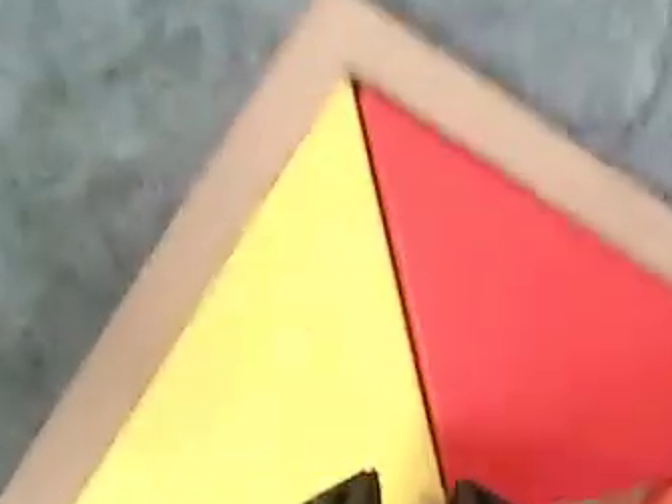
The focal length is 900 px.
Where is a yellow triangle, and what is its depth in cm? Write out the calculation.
Location: (285, 390)
Opposite edges: (173, 347), (422, 502)
Span in the image = √((422 - 173)² + (502 - 347)²) = 293 px
Physical span ≈ 4.4 cm
Depth = focal length · physical span / span in the image = 900 · 4.4 / 293 = 13.5 cm
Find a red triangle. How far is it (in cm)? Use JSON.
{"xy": [580, 380], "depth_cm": 13.8}
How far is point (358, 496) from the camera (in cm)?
11.3
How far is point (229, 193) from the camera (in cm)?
13.5
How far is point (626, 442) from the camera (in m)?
0.139
